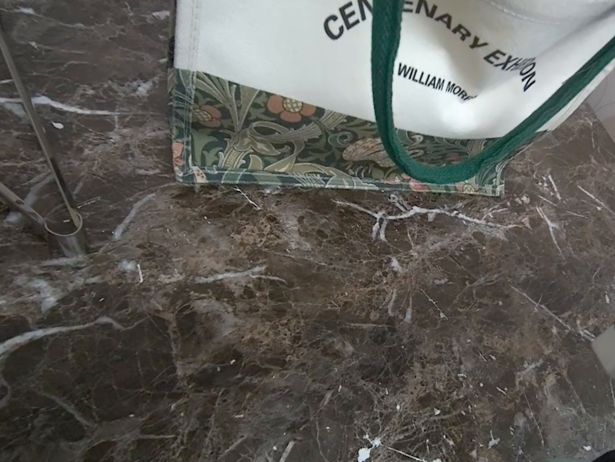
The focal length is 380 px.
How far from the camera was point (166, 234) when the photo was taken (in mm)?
291

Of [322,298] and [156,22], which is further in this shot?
[156,22]

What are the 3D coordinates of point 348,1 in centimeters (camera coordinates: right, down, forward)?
(2.6, -12.2, 23.2)

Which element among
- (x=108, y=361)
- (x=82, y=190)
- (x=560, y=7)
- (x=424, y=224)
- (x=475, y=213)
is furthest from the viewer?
(x=475, y=213)

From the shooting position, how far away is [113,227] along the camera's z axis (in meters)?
0.285

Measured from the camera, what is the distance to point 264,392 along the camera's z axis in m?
0.250

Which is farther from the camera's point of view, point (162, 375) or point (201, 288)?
point (201, 288)

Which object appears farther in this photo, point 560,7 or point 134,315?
point 134,315

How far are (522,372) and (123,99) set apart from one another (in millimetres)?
393

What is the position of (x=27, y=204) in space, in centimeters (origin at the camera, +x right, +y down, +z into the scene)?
(-16.7, -1.3, 28.1)

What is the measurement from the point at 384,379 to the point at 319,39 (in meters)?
0.219

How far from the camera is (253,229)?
31.1cm

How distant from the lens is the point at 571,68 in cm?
28.1

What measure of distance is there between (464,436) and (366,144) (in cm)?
23.3

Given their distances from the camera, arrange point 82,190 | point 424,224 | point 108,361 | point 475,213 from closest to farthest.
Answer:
1. point 108,361
2. point 82,190
3. point 424,224
4. point 475,213

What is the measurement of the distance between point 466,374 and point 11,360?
11.60 inches

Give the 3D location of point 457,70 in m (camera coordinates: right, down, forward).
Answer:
(0.109, -0.108, 0.269)

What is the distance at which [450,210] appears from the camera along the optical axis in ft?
1.251

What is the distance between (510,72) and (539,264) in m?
0.208

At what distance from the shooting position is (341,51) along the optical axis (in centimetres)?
25.0

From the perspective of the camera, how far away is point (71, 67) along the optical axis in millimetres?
344

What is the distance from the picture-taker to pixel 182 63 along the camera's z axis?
0.245 meters

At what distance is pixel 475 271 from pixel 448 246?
0.036 meters
